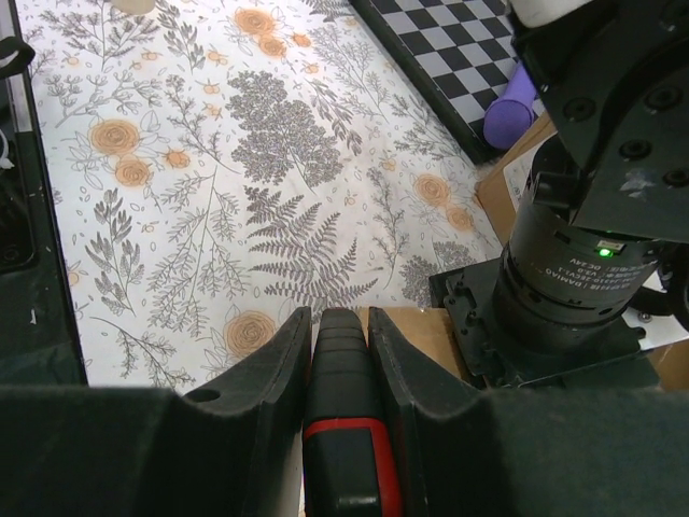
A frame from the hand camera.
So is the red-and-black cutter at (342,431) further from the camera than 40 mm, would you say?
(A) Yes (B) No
(A) Yes

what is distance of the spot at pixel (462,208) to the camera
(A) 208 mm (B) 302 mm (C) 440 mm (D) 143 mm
(C) 440 mm

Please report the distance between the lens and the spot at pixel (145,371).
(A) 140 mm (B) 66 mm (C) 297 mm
(C) 297 mm

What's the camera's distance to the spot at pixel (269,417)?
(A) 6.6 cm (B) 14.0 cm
(A) 6.6 cm

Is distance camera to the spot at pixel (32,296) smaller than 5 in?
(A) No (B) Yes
(A) No

